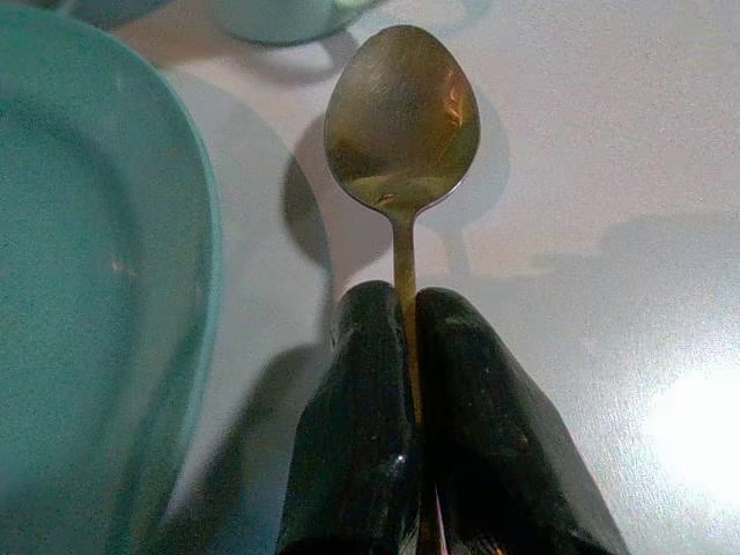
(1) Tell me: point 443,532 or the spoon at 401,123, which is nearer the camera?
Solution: Point 443,532
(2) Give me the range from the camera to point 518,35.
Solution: Approx. 15.4 centimetres
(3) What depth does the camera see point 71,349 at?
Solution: Approx. 11.5 centimetres
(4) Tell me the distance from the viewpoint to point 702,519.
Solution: Approx. 9.6 centimetres
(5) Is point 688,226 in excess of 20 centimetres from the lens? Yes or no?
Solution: No
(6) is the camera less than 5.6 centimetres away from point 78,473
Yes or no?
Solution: No
